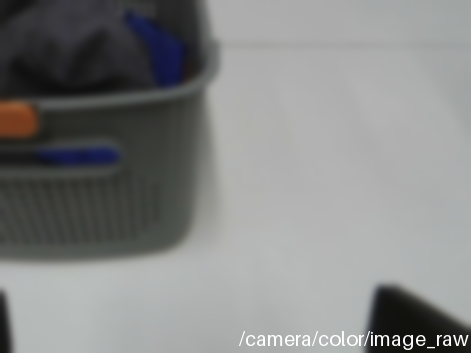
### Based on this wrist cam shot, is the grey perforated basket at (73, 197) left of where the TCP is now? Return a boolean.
true

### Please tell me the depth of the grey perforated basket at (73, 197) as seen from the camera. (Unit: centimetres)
35.3 cm

